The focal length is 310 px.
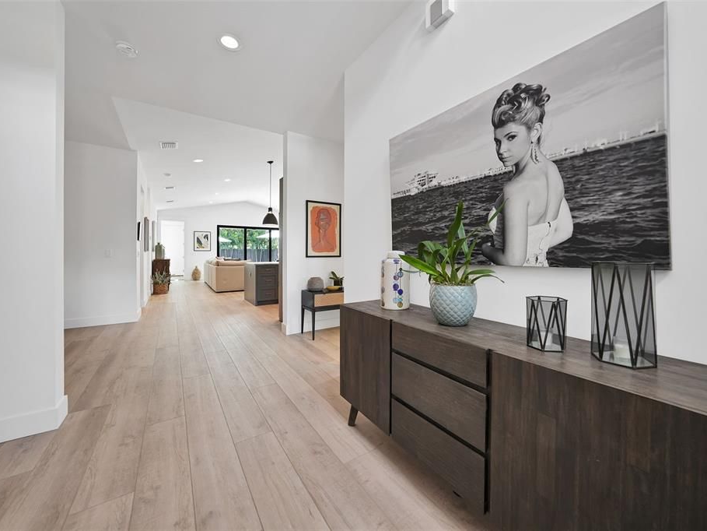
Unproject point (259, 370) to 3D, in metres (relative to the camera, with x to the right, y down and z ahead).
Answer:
(-0.85, 0.96, 2.83)

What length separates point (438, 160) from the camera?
168cm

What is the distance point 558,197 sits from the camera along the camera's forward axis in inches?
45.5

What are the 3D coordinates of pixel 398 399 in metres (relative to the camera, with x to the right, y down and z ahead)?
(0.22, 0.64, 1.46)

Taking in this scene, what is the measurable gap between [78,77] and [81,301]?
3057mm

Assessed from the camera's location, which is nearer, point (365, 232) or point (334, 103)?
point (365, 232)

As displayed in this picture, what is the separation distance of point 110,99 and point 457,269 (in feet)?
12.4

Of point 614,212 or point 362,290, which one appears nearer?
point 614,212

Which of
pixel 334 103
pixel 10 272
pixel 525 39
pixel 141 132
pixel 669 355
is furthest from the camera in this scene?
pixel 141 132

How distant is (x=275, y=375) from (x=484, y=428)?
6.70ft

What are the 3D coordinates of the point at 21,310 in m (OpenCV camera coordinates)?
(-1.92, 0.26, 1.85)

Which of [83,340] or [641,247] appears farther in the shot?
[83,340]

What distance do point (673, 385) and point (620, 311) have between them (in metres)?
0.22

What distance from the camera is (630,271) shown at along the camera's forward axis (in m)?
0.86

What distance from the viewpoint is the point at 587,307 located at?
110 cm

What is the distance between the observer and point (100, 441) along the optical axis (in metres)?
1.79

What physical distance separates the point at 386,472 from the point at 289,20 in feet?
9.29

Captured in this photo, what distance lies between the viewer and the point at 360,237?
2.39 m

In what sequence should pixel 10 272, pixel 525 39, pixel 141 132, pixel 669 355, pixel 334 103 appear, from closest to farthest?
pixel 669 355 < pixel 525 39 < pixel 10 272 < pixel 334 103 < pixel 141 132

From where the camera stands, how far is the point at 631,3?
981 millimetres

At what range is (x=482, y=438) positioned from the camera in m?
1.05

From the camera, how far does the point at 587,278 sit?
1103 mm

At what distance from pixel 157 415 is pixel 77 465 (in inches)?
18.9
